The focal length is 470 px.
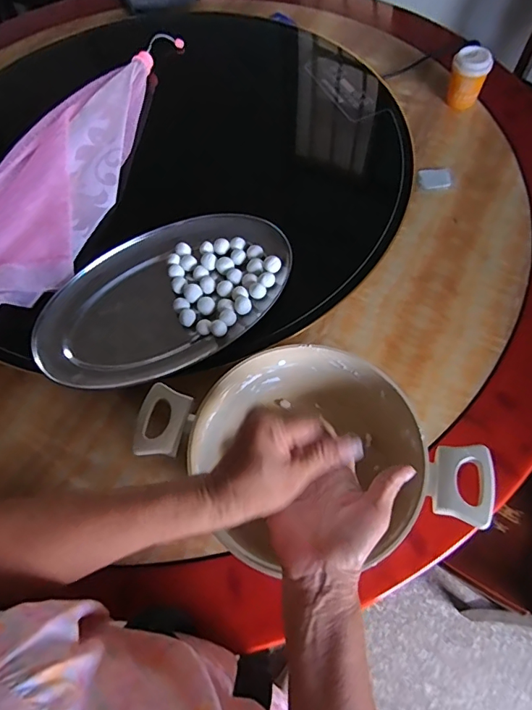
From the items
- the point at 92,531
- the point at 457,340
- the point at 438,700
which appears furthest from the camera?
the point at 438,700

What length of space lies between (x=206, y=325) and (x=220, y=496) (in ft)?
0.860

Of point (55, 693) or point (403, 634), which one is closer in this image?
point (55, 693)

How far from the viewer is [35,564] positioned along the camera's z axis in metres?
0.309

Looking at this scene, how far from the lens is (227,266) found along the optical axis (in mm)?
594

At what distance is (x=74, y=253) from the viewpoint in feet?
2.032

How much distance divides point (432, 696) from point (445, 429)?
84.8 centimetres

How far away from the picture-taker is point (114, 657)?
30.4 centimetres

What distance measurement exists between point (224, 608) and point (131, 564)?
0.104 metres

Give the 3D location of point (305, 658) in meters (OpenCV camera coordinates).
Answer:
(0.026, 0.201, 0.313)

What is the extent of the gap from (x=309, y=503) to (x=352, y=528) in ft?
0.159

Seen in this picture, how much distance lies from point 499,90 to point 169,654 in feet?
3.116

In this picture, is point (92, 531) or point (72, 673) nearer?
point (72, 673)

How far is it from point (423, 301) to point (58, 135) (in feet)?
1.879

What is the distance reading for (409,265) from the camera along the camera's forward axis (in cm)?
64.7

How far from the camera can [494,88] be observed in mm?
813

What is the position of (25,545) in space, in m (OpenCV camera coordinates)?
(-0.159, 0.126, 0.309)

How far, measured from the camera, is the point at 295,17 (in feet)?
3.112

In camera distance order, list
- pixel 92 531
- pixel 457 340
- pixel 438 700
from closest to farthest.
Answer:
1. pixel 92 531
2. pixel 457 340
3. pixel 438 700

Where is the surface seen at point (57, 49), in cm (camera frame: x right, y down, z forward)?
(-39.0, -57.1, 86.7)

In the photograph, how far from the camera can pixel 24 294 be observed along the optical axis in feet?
1.907

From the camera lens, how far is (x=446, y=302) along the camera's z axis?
62.2 cm

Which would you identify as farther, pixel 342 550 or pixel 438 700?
pixel 438 700
